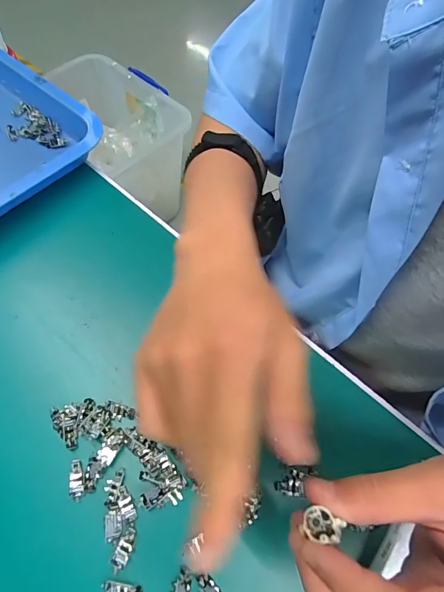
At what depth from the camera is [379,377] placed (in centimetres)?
33.7

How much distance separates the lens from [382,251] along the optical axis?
245 millimetres

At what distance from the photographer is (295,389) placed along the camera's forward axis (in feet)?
0.59

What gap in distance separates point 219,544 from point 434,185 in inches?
8.28

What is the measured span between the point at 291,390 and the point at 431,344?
0.14 m

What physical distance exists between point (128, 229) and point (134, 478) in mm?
277

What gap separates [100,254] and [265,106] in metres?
0.24

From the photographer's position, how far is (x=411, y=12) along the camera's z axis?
0.566ft

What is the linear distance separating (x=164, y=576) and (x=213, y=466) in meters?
0.16

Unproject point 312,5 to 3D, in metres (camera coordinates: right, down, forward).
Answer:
(0.059, -0.190, 0.232)

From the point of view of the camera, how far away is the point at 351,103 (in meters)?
0.23

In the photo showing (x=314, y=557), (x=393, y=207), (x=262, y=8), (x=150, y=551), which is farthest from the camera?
(x=262, y=8)

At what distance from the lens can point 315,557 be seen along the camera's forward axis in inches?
6.25

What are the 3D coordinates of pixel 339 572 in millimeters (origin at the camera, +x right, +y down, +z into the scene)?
(47, 111, 153)

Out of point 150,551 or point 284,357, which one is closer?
point 284,357

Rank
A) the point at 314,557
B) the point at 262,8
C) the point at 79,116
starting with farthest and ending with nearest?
the point at 79,116, the point at 262,8, the point at 314,557

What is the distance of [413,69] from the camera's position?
183mm

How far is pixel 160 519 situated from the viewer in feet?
0.88

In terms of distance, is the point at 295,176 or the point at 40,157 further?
the point at 40,157

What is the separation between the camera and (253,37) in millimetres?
310

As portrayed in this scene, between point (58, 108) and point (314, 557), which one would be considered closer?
point (314, 557)

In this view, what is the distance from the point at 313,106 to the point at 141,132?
1.05 metres

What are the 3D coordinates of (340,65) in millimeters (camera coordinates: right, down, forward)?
(72, -142, 220)
